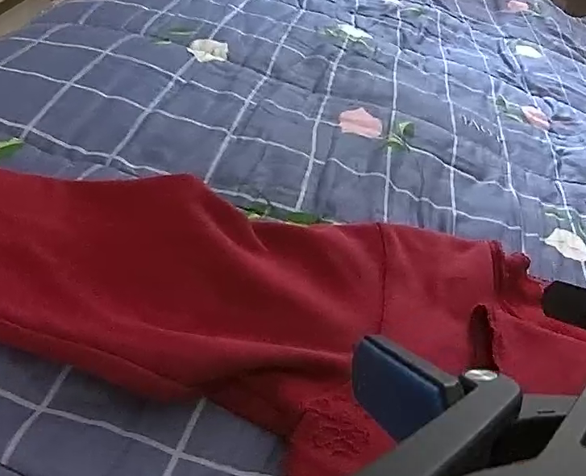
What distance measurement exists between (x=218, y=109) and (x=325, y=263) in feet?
0.613

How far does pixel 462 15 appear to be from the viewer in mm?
946

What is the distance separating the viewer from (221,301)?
30.9 cm

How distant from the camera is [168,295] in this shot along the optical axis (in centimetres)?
30.3

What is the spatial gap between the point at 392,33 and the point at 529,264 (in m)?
0.459

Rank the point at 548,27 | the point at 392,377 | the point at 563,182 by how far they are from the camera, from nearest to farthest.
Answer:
the point at 392,377
the point at 563,182
the point at 548,27

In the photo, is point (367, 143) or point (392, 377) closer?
point (392, 377)

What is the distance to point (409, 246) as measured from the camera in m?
0.413

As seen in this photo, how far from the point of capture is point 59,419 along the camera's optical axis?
0.818 feet

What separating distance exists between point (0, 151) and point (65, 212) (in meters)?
0.088

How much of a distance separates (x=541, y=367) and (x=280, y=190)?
0.221 meters

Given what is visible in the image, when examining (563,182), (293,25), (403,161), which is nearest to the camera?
(403,161)

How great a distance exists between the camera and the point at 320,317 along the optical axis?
32.9 centimetres

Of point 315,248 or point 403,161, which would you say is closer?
point 315,248

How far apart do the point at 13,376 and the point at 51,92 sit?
0.849ft

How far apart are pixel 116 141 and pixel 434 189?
0.865 ft

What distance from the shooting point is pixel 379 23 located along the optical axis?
79.5cm

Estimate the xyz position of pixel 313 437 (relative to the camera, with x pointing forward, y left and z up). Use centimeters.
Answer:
(26.9, -1.2, -9.2)

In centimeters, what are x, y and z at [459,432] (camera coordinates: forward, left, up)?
(8.5, -2.6, -2.9)

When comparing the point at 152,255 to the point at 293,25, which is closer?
the point at 152,255

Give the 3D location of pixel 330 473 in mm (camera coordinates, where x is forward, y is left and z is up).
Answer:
(257, -21, -106)

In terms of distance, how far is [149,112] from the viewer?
453mm

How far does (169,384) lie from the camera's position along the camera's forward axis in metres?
0.267
